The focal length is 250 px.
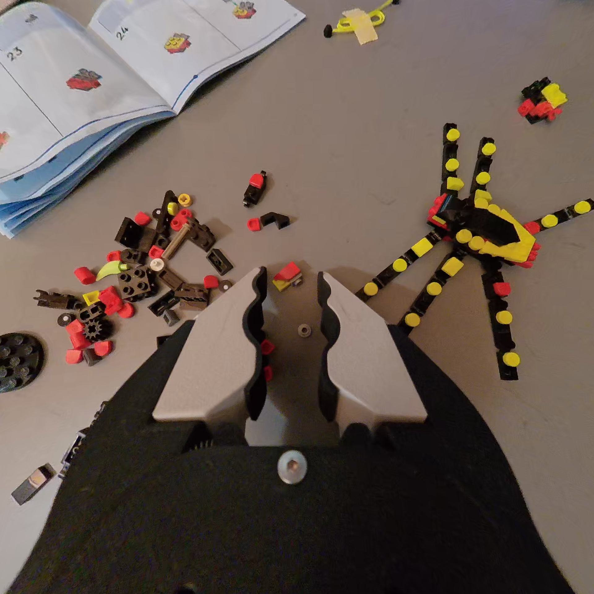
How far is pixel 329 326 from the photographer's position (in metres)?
0.11

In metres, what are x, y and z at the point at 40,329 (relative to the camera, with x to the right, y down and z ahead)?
(-0.148, 0.019, 0.144)

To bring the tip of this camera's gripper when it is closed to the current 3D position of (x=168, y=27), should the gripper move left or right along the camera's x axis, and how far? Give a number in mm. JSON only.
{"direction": "left", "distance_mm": 95}

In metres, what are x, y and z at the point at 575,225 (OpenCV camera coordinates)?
(0.190, -0.049, 0.170)

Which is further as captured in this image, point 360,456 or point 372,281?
point 372,281

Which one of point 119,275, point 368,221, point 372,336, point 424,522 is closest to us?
point 424,522

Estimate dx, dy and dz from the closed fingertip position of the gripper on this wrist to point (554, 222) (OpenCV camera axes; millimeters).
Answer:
(165, -33, 7)

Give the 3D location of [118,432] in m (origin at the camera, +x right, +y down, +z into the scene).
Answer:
(-0.043, 0.032, 0.060)

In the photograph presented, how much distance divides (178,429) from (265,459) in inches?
0.95

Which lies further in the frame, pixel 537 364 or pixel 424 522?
pixel 537 364

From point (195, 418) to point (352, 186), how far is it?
0.17 metres

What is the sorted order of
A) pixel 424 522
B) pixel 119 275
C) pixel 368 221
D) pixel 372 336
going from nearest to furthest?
pixel 424 522 < pixel 372 336 < pixel 119 275 < pixel 368 221

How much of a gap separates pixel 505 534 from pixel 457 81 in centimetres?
26.8

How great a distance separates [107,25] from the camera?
18.3cm

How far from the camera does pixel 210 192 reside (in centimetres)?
16.6

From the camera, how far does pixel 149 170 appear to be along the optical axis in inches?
6.59

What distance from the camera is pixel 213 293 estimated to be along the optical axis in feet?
0.50

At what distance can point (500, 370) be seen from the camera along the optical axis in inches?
5.81

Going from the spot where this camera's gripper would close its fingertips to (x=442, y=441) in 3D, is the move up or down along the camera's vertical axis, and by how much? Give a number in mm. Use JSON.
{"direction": "down", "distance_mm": 48}

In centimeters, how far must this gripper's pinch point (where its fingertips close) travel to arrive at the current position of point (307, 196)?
5.6

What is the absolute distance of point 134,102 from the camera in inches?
6.41

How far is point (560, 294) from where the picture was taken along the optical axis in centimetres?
15.9

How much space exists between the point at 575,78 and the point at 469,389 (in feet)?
0.85

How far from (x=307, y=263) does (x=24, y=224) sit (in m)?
0.18

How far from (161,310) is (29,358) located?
0.07 m

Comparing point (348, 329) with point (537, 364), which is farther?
point (537, 364)

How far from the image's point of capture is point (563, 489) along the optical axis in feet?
0.45
